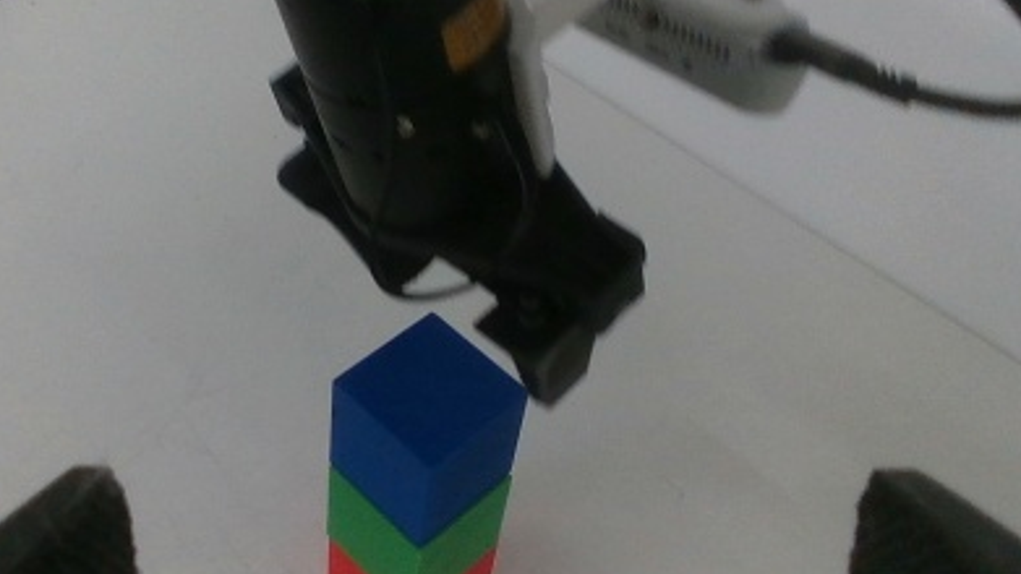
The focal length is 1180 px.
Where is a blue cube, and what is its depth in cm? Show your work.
Position in the image: (426, 403)
Opposite edges: (360, 360), (490, 489)
Apparent size = sqrt((490 - 360)**2 + (489 - 360)**2) = 183 px
Actual size ~ 6.6 cm
Depth = focal length * actual size / apparent size = 1180 * 6.6 / 183 = 42.6 cm
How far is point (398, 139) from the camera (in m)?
0.296
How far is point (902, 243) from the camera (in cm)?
66.8
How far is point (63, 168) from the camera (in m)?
0.681
